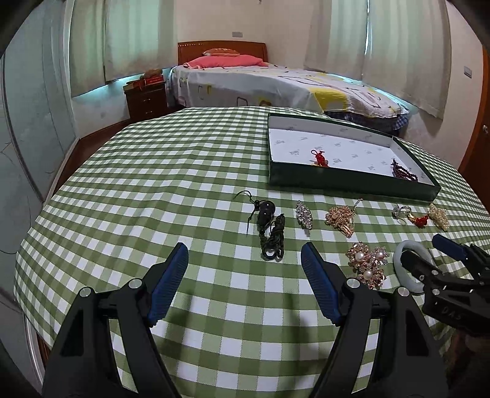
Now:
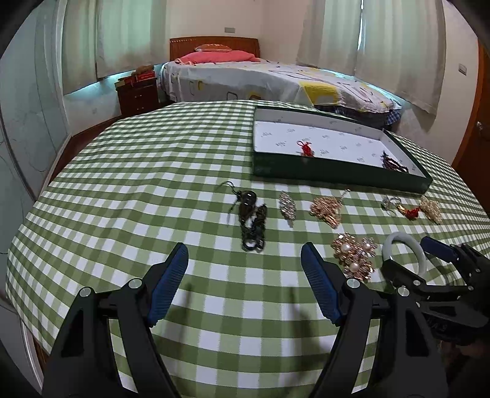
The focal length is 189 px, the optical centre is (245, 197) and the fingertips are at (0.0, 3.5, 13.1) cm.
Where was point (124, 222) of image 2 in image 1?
[141, 229]
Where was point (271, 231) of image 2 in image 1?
[289, 240]
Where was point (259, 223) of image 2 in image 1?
[277, 233]
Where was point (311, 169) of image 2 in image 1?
[325, 178]
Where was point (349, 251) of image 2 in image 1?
[362, 259]
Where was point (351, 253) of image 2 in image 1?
[365, 261]
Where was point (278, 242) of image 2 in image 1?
[296, 251]
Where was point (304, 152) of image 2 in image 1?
[318, 162]
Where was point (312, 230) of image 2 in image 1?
[328, 239]
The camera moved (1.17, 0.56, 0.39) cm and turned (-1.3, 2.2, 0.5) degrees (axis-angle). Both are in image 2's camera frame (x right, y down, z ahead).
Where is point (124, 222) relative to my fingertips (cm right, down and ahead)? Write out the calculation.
Match in image 1: (141, 229)
Lens distortion: too large to triangulate
Estimated depth ~ 17.2 cm
Right of the camera ~ -12.9 cm
Down from the camera ~ 2.6 cm
From the fingertips = (right, down, depth) - fingertips = (-12.9, 2.6, 17.2) - (0.0, 3.5, 13.1) = (-12.9, -0.9, 4.1) cm
Is that point where the fingertips would close? no
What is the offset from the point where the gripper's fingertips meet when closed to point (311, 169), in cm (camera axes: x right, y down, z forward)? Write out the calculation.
Match in image 1: (325, 178)
Lens distortion: small
Corrected for the turn = (325, 178) rotated by (1.3, -2.2, -0.5) degrees = (317, 173)
Parallax in x = 317 - 311 = 6 px, too small to triangulate
Estimated depth ~ 22.2 cm
Right of the camera ~ 8.2 cm
Down from the camera ~ -3.5 cm
From the fingertips = (right, down, depth) - fingertips = (8.2, -3.5, 22.2) - (0.0, 3.5, 13.1) = (8.2, -7.0, 9.1) cm
Is that point where the fingertips would close? no
